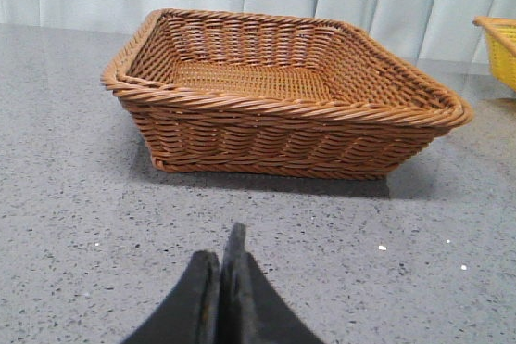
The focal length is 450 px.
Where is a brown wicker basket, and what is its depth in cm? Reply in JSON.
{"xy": [317, 117], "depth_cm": 26.9}
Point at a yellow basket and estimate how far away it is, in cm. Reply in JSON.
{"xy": [505, 47], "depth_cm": 52.8}
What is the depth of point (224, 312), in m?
0.097
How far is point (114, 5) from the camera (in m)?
0.721
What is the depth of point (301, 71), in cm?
56.6
